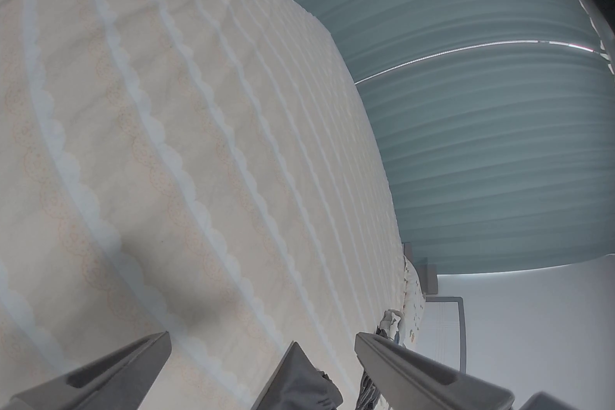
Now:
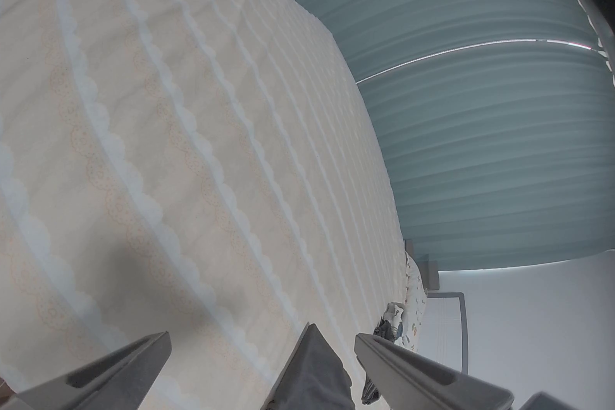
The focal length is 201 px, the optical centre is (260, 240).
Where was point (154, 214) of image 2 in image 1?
[112, 242]
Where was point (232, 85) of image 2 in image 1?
[211, 88]
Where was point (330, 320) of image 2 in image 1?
[321, 338]
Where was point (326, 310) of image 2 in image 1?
[316, 328]
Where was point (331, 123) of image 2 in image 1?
[327, 125]
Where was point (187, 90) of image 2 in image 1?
[156, 96]
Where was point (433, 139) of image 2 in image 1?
[433, 141]
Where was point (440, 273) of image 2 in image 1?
[438, 277]
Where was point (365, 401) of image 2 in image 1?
out of view
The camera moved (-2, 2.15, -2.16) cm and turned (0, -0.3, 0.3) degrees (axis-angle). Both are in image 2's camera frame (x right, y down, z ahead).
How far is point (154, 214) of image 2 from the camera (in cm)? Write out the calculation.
Match in image 1: (112, 242)
Lens distortion: too large to triangulate
Depth by eye ≈ 14.1 cm
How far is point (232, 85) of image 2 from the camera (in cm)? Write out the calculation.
Match in image 1: (211, 88)
Lens distortion: too large to triangulate
Depth by eye ≈ 20.9 cm
